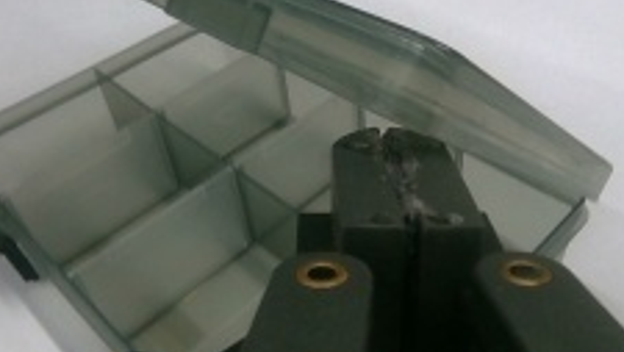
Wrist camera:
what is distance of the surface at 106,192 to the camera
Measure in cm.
23.7
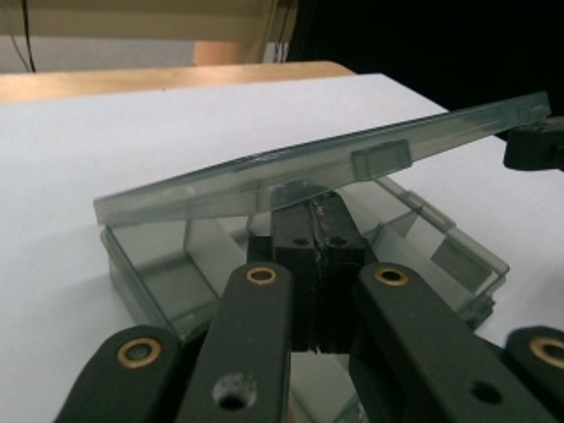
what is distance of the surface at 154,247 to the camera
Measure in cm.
21.7
